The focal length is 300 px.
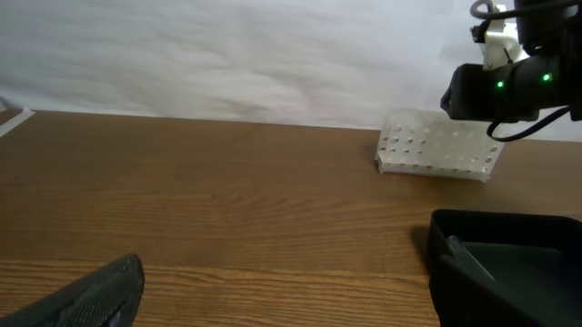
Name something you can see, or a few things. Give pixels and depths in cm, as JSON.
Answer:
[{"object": "tray", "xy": [509, 245], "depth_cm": 35.1}, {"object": "rack", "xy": [436, 146], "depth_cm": 45.8}]

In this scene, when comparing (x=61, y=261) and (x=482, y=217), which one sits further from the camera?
(x=482, y=217)

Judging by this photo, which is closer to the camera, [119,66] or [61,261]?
[61,261]

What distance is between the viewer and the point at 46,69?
0.584m

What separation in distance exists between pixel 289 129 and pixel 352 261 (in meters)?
0.343

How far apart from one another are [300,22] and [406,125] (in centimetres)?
26.9

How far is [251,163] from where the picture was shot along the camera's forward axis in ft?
1.598

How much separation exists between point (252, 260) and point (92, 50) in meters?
0.529

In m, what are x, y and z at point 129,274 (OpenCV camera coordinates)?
(-0.048, 0.034, 0.090)

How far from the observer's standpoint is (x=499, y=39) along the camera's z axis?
32.6 centimetres

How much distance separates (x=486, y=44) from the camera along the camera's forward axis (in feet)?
1.110

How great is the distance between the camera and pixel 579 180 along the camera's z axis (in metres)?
0.501

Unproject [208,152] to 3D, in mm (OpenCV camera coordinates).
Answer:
(-133, -21, 509)

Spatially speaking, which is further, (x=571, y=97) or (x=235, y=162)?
(x=235, y=162)

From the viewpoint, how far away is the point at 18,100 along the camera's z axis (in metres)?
0.618

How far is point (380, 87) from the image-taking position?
590 mm

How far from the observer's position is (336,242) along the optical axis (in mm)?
343

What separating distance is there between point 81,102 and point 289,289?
1.977ft
